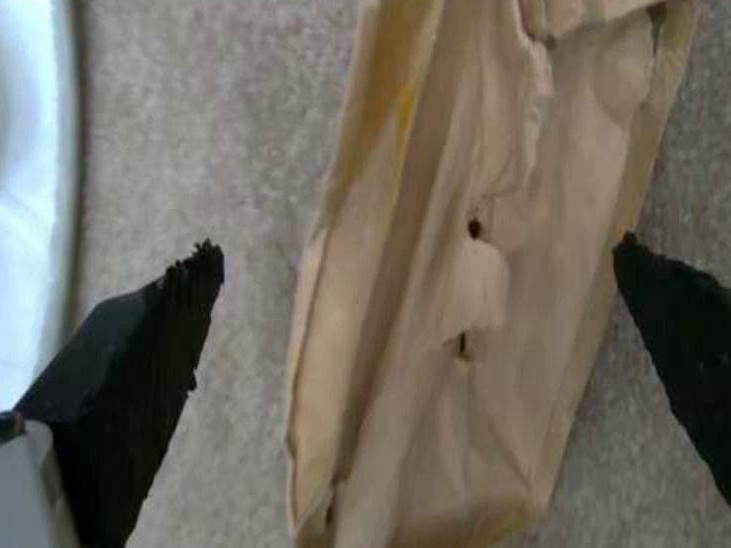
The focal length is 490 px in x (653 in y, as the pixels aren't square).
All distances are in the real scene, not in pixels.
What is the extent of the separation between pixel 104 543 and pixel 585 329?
0.434 feet

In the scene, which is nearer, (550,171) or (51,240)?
(550,171)

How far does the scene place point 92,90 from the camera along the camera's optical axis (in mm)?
252

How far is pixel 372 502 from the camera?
168 millimetres

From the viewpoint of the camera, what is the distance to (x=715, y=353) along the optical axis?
88 millimetres

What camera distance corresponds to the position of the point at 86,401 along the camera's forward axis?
7.6 cm

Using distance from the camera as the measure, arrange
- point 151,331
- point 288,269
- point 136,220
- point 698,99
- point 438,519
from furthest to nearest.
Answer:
point 136,220 → point 288,269 → point 438,519 → point 698,99 → point 151,331

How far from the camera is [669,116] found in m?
0.139

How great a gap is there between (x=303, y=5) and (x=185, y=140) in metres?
0.075

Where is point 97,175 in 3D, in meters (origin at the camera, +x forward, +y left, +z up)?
(0.253, 0.138, 0.038)

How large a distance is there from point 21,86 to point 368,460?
223 millimetres

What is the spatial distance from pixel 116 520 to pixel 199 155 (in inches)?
6.33

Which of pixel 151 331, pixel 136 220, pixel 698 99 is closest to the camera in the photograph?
pixel 151 331

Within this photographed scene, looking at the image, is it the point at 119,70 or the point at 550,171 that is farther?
the point at 119,70

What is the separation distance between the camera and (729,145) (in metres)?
0.133

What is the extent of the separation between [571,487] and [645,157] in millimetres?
81

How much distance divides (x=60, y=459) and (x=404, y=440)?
4.28 inches

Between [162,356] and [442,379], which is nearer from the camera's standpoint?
[162,356]

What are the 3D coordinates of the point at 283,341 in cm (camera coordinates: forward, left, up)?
(20.3, 3.4, -2.1)

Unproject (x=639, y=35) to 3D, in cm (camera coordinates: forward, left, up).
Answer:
(13.0, -7.6, 5.0)

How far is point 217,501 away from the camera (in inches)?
8.79

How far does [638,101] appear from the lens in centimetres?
13.3

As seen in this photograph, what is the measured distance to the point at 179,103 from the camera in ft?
0.740
